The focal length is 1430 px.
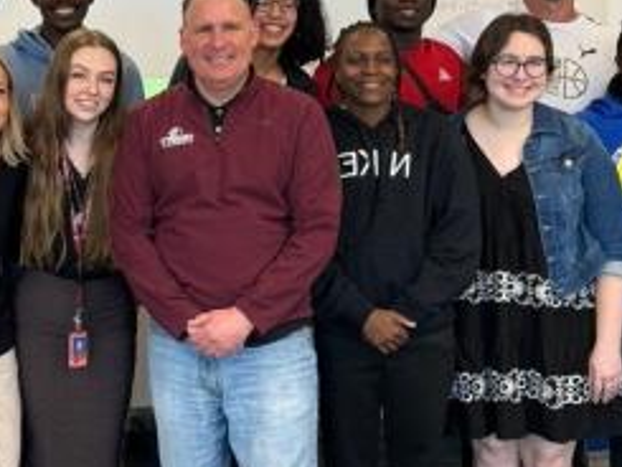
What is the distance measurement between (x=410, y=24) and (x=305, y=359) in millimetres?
1284

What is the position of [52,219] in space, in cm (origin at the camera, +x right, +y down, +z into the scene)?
(-56, -3, 305)

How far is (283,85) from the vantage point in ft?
10.6

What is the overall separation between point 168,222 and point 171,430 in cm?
44

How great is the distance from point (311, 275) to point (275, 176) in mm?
213

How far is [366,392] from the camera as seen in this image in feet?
11.0

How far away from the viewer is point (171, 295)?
2.90 m

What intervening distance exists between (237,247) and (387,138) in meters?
0.55

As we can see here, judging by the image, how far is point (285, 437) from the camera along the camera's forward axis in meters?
2.90

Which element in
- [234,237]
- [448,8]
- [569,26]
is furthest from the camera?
[448,8]

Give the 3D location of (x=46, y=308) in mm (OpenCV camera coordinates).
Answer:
(-580, 165, 3119)

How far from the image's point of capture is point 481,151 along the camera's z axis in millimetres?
3464

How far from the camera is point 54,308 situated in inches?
123

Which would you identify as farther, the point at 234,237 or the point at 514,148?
the point at 514,148

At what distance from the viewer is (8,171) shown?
121 inches

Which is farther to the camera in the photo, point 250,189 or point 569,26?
point 569,26

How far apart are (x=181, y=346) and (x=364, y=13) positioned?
349 cm

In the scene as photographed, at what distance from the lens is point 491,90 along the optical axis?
344 centimetres

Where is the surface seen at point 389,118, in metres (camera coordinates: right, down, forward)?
(0.17, -0.26, 3.30)

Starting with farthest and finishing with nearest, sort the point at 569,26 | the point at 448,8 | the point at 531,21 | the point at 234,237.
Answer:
the point at 448,8
the point at 569,26
the point at 531,21
the point at 234,237

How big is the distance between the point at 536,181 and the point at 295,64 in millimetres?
660

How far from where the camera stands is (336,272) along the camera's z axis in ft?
10.6
